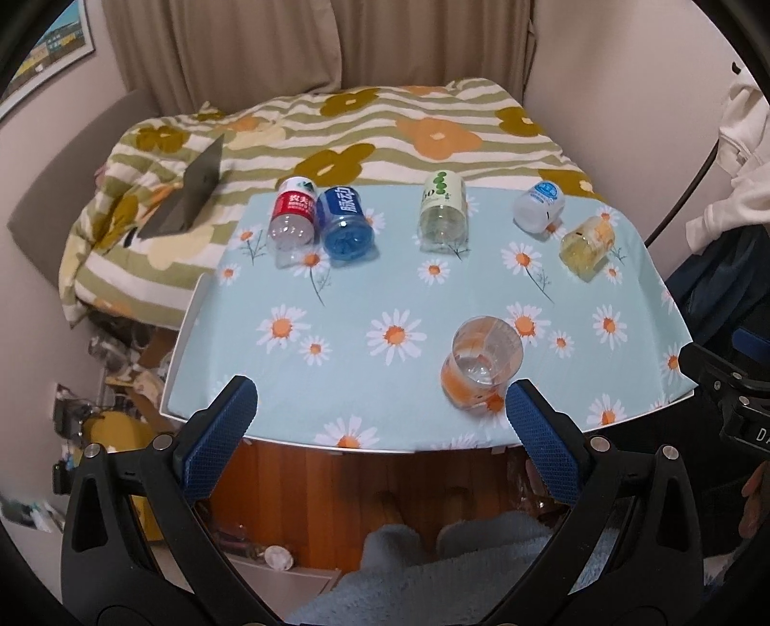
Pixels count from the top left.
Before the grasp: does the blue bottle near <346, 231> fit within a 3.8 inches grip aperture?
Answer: Yes
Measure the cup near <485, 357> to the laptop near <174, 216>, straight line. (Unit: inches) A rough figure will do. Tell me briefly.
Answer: About 37 inches apart.
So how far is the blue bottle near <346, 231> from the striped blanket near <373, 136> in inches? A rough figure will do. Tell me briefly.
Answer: Straight line: 26 inches.
